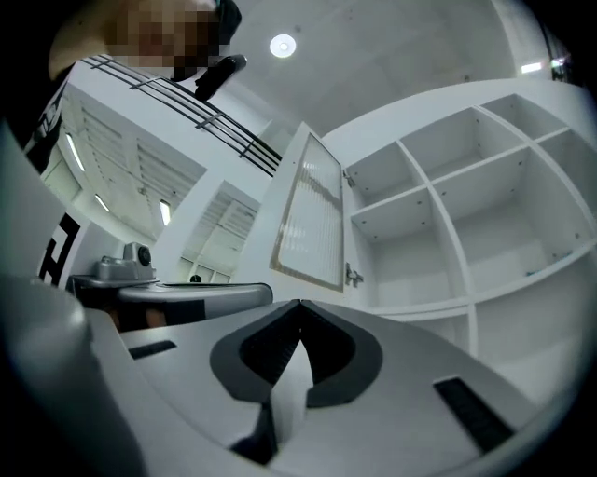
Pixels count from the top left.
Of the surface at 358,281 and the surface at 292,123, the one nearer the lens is the surface at 358,281.
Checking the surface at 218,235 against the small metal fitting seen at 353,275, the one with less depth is the small metal fitting seen at 353,275.
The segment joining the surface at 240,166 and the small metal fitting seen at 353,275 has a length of 1871 millimeters.
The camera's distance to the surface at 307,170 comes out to 380 millimeters.
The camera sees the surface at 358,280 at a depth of 385 millimeters.
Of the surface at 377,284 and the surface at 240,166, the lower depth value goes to the surface at 377,284.
